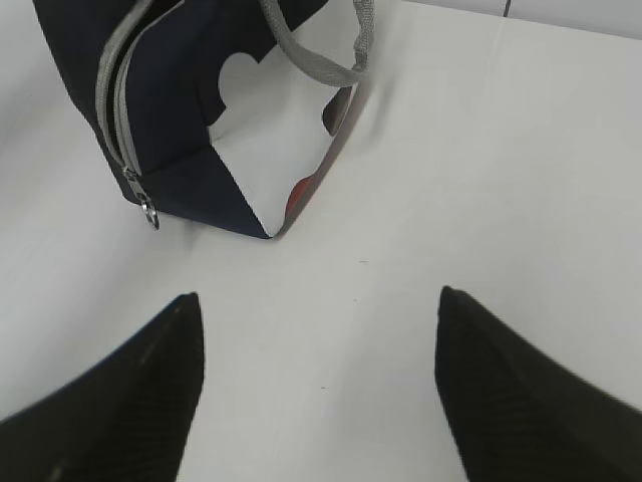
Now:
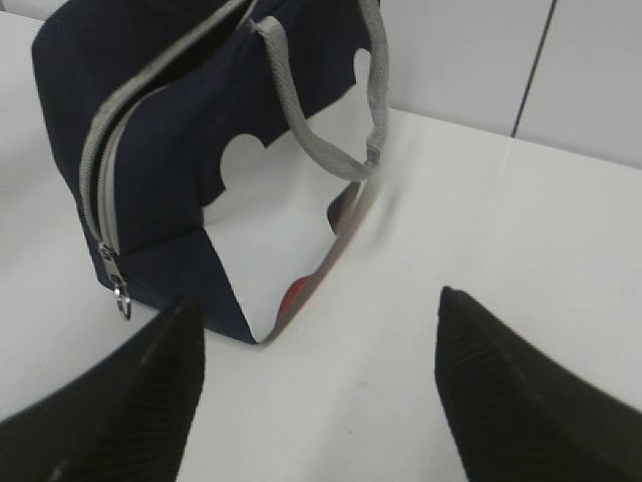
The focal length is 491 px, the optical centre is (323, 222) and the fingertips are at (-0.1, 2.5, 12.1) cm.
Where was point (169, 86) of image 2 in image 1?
[163, 17]
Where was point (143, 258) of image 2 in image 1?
[163, 176]
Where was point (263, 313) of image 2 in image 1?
[272, 213]
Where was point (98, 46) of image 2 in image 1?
out of view
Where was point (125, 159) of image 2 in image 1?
[134, 92]
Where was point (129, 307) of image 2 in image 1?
[156, 218]
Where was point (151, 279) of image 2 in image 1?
[172, 193]
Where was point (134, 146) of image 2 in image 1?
[140, 79]
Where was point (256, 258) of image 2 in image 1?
[261, 166]
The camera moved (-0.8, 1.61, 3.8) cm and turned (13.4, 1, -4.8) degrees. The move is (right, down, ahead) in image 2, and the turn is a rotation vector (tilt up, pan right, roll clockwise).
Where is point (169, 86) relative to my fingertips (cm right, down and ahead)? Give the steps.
Same point in image 1: (163, 17)
Lens distortion: small
Without the rotation = (163, 17) rotated by (-13.4, -1, 4.8) degrees = (177, 129)
Shift in y = 129 - 86 = 43 px
Pixels from centre = 129 - 222 = -93 px
Depth = (focal length × move down - pixels from centre × move ahead) / shift = (491 × 1.61 - (-93) × 3.8) / 43 = (790.51 - (-353.4)) / 43 = 1143.91 / 43 = 26.6 cm
Right of the camera = (x - centre x) × depth / focal length = (169 - 323) × 26.6 / 491 = -8.3 cm
Down from the camera = (y - centre y) × depth / focal length = (86 - 222) × 26.6 / 491 = -7.4 cm
From the fingertips = (right, down, depth) - fingertips = (-8.3, -7.4, 26.6) - (-0.1, 2.5, 12.1) = (-8.2, -9.9, 14.5) cm
Would closing now pinch that exact spot? no
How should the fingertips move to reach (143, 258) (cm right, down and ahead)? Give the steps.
Same point in image 1: (163, 176)
Lens distortion: small
Without the rotation = (163, 176) rotated by (-13.4, -1, 4.8) degrees = (153, 278)
Shift in y = 278 - 258 = 20 px
Pixels from centre = 278 - 222 = 56 px
Depth = (focal length × move down - pixels from centre × move ahead) / shift = (491 × 1.61 - 56 × 3.8) / 20 = (790.51 - 212.8) / 20 = 577.71 / 20 = 28.9 cm
Right of the camera = (x - centre x) × depth / focal length = (143 - 323) × 28.9 / 491 = -10.6 cm
Down from the camera = (y - centre y) × depth / focal length = (258 - 222) × 28.9 / 491 = 2.1 cm
From the fingertips = (right, down, depth) - fingertips = (-10.6, 2.1, 28.9) - (-0.1, 2.5, 12.1) = (-10.5, -0.4, 16.8) cm
Would closing now pinch that exact spot? no
